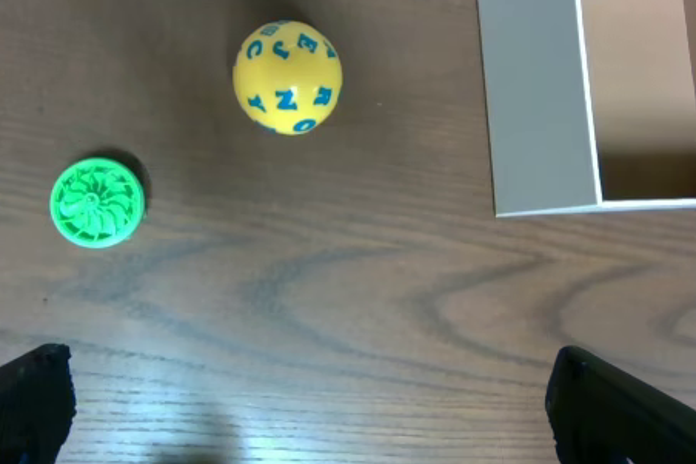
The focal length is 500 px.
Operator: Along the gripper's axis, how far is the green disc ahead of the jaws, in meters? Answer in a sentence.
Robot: The remaining forward travel before the fingers are even with the green disc is 0.185 m.
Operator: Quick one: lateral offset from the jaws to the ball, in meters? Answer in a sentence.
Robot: Measured left/right from the fingertips, the ball sits 0.008 m to the left.
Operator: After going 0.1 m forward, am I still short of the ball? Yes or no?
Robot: Yes
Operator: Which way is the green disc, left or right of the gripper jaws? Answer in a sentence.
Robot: The side of the gripper that the green disc is on is the left.
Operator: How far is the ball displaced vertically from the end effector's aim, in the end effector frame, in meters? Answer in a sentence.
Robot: Measured in the wrist cam image, the ball's vertical distance from the end effector's aim line is 0.017 m up.
